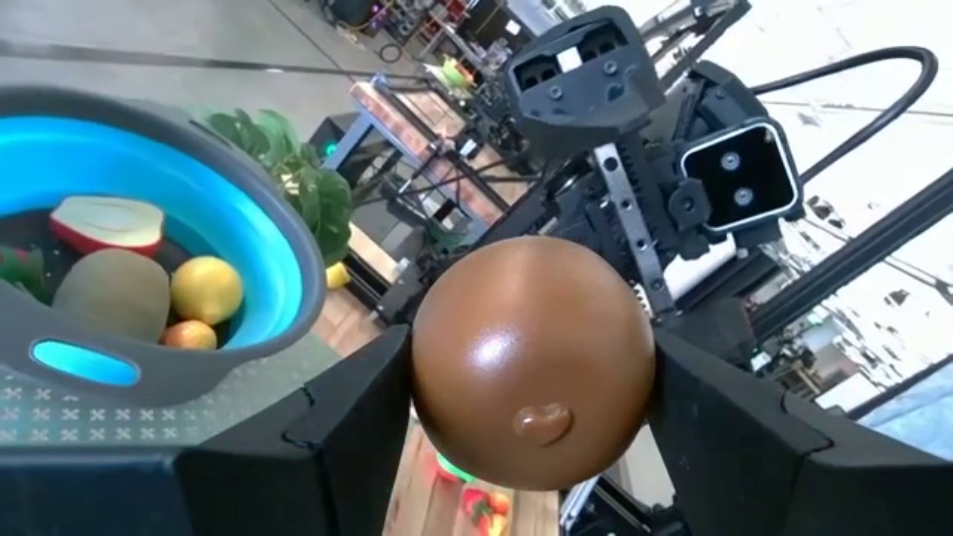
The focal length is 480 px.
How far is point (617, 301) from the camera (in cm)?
8.9
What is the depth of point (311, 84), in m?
3.90
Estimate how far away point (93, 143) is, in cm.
29.2
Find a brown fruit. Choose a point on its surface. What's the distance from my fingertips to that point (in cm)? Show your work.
Where the fingertips would meet: pixel (524, 356), depth: about 11.0 cm
Brown fruit: pixel (533, 344), depth: about 8.3 cm
Ahead = object depth - fingertip depth = 8.3 - 11.0 = -2.7 cm
Right of the fingertips: about -0.1 cm
Down from the fingertips: about -0.7 cm
Total distance = sqrt(ahead^2 + right^2 + down^2) = sqrt((-2.7)^2 + (-0.1)^2 + (-0.7)^2) = 2.8 cm
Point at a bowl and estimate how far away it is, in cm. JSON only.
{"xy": [91, 143], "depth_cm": 29.1}
